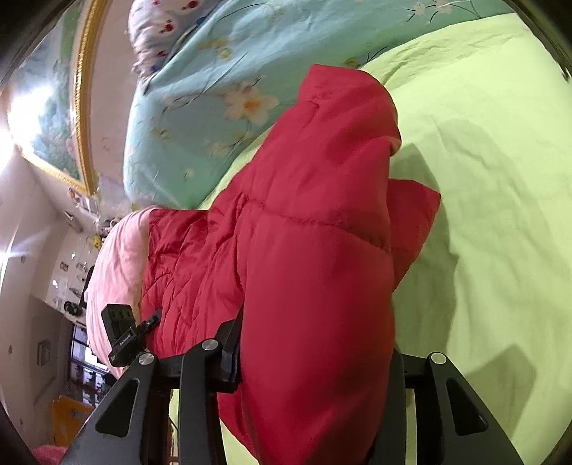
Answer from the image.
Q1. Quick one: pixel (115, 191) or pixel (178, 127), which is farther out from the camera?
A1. Pixel (115, 191)

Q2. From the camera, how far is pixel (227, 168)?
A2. 52.2 cm

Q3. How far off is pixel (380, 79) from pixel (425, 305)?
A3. 30.2 cm

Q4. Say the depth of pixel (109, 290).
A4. 56.2 cm

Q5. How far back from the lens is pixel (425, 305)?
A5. 14.0 cm

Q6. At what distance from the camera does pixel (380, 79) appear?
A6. 23.2 cm

